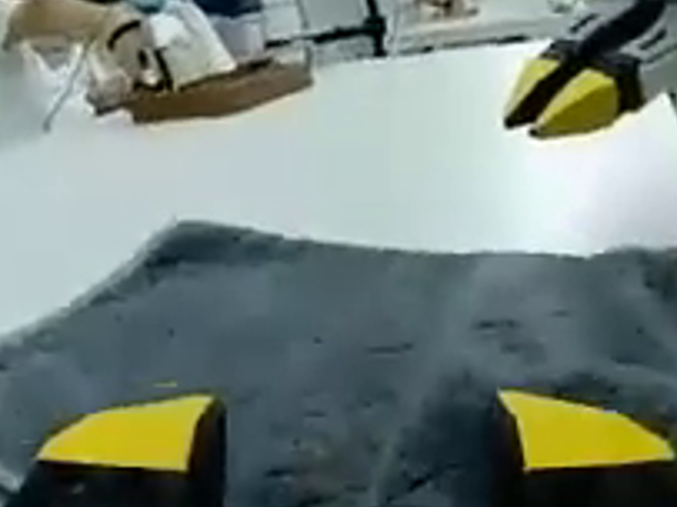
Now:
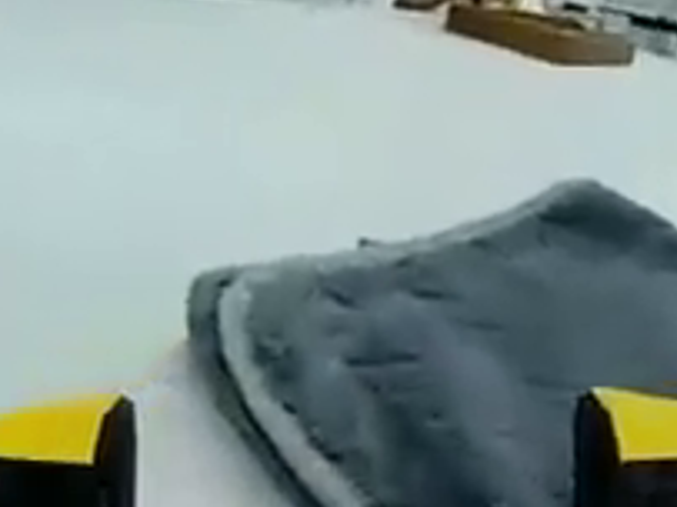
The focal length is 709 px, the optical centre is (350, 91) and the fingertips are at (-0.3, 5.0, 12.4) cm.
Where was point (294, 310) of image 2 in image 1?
out of view
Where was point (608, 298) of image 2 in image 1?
[193, 305]
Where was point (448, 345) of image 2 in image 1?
[69, 378]
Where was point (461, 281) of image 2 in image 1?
[78, 331]
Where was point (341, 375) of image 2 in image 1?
out of view
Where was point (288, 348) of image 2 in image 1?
out of view
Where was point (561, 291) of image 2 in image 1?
[156, 312]
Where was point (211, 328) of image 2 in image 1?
out of view
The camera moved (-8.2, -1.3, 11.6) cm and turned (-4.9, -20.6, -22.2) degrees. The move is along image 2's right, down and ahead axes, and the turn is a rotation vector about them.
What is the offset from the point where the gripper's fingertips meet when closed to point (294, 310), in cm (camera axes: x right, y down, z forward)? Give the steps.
Same point in image 1: out of view, so can't triangulate
Depth ≈ 20.1 cm
Right of the camera ≈ -1.7 cm
Down from the camera ≈ 6.4 cm
From the fingertips = (right, down, depth) - fingertips = (-1.7, 6.4, 20.1) - (-0.3, 5.0, 12.4) = (-1.4, 1.4, 7.7) cm
Would closing now pinch that exact spot? no
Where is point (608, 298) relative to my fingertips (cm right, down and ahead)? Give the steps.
Same point in image 1: (193, 305)
Lens distortion: too large to triangulate
Depth ≈ 24.9 cm
Right of the camera ≈ 9.8 cm
Down from the camera ≈ 7.9 cm
From the fingertips = (right, down, depth) - fingertips = (9.8, 7.9, 24.9) - (-0.3, 5.0, 12.4) = (10.1, 2.9, 12.5) cm
Would closing now pinch that exact spot? no
